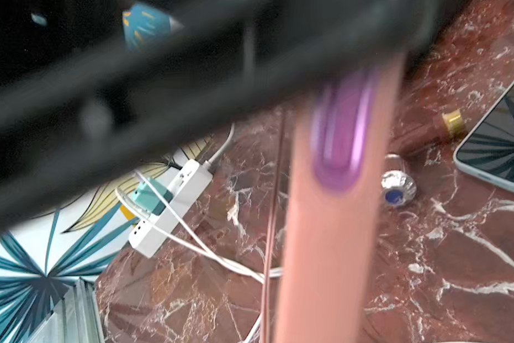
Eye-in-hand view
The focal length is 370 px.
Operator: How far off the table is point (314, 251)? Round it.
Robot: 23 cm
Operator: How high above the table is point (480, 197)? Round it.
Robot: 0 cm
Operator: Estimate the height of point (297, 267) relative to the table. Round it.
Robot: 23 cm
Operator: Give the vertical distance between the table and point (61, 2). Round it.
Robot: 27 cm
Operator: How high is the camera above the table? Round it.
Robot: 27 cm
